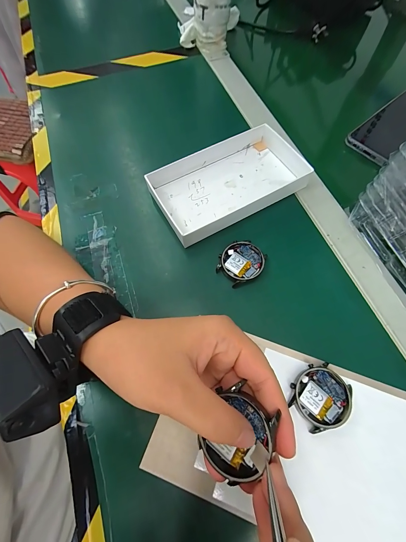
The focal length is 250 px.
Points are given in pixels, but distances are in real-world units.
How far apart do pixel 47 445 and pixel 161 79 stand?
23.96 inches

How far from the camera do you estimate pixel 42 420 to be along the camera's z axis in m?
0.139

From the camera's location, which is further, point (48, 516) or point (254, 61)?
point (254, 61)

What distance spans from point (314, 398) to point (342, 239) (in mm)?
170

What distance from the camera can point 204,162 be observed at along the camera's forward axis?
31.5 centimetres

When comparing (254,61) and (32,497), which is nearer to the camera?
(32,497)

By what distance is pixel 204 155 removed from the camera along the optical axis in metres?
0.307

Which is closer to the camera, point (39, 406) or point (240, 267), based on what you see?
point (39, 406)

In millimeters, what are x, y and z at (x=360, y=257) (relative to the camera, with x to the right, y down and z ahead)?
(171, -15, 266)

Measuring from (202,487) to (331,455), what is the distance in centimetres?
10.7

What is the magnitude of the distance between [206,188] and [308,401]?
25.2cm

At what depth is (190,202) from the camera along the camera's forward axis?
301mm

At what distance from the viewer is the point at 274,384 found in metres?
0.145

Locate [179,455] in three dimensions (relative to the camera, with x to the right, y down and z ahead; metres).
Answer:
(-0.019, 0.149, 0.197)

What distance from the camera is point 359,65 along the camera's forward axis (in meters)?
0.626

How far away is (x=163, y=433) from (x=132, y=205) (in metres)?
0.243

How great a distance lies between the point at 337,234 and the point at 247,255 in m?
0.108

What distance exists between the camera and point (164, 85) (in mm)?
484

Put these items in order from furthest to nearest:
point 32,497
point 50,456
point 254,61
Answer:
point 254,61, point 50,456, point 32,497

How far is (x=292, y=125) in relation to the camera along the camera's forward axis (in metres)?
0.699

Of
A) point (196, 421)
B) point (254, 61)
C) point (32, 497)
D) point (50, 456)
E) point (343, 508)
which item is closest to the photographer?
point (196, 421)

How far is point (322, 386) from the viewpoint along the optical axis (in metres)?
0.212

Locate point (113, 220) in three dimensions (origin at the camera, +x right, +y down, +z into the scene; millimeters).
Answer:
(-106, -60, 292)
